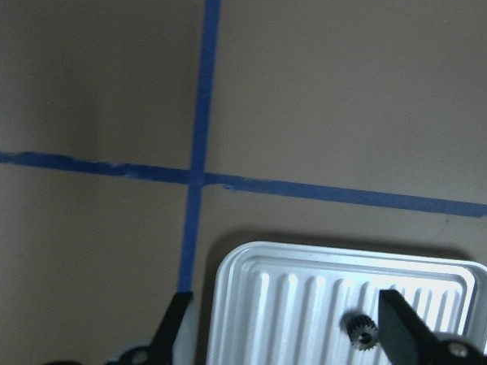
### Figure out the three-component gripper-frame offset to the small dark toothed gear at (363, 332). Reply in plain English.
Approximately 62 mm to the right, 67 mm down and 98 mm forward.

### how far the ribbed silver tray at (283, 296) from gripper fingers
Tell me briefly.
Approximately 111 mm.

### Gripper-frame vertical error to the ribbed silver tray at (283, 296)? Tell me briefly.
Go 43 mm down.

